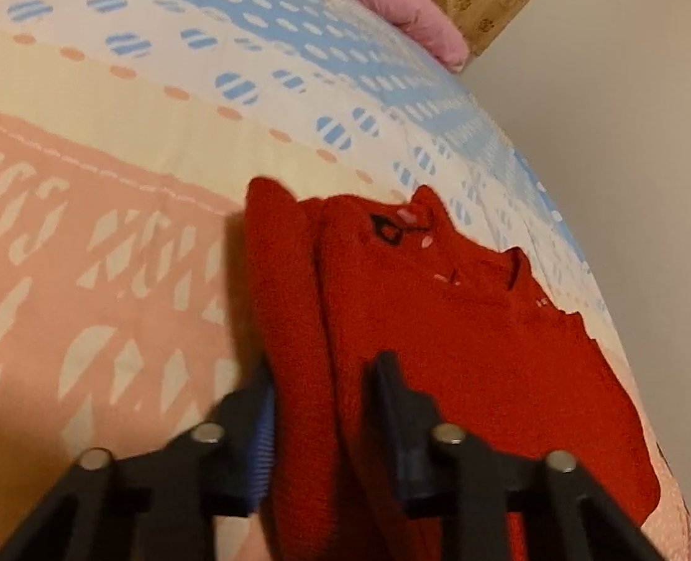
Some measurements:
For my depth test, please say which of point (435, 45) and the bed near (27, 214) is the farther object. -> Point (435, 45).
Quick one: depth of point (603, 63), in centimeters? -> 118.1 cm.
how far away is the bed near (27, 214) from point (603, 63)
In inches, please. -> 74.7 in.
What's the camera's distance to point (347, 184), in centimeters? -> 22.6 cm.
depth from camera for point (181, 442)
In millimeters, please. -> 73 mm.
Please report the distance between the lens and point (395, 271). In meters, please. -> 0.176 m.
